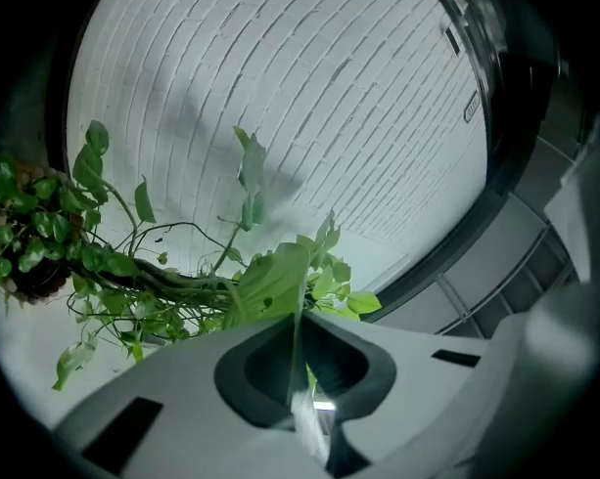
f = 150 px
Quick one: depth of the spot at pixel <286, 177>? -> 579 mm from the camera.
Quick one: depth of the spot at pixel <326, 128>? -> 474 mm from the camera.
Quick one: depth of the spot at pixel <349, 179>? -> 657 mm from the camera.
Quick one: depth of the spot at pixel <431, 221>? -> 1151 mm from the camera.
